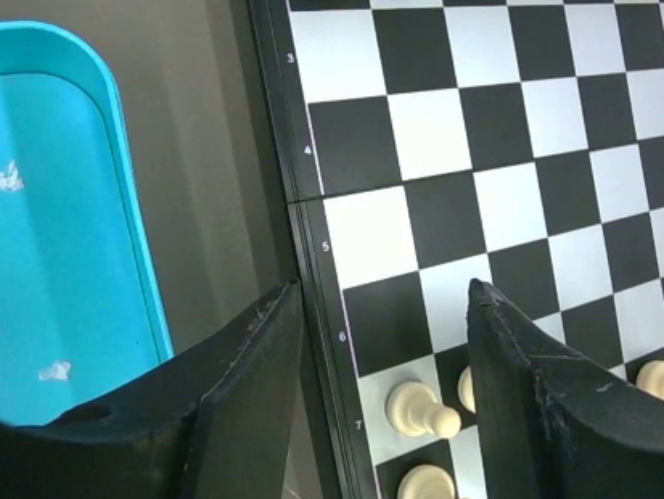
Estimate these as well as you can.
what's the real distance pixel (222, 208) to the blue tray at (2, 202)
=> about 7.4 centimetres
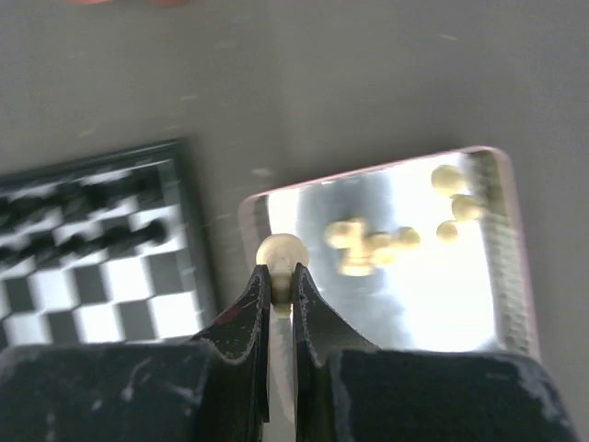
what's the real distance pixel (264, 60) to the cream-white pawn at (281, 251)
=> about 19.3 centimetres
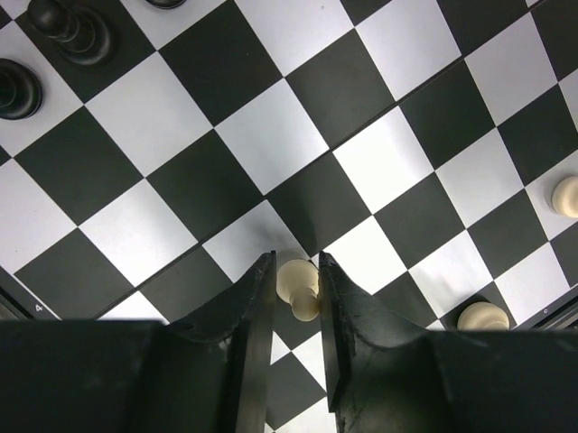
what's the real distance the squares at (272, 134) to pixel (469, 28)
=> about 9.7 centimetres
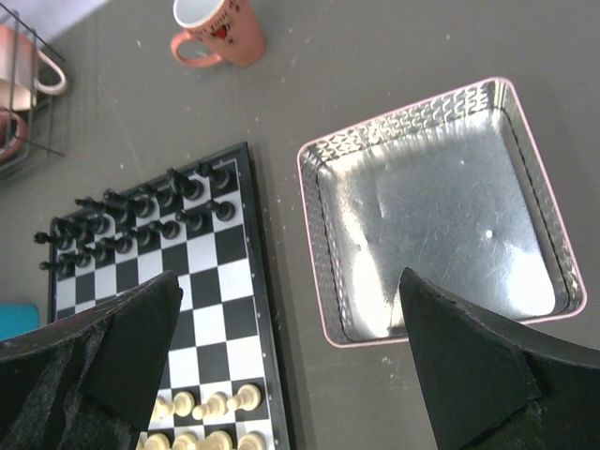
what's the real distance the pink tray at (441, 216) to pixel (565, 88)
=> about 13.7 centimetres
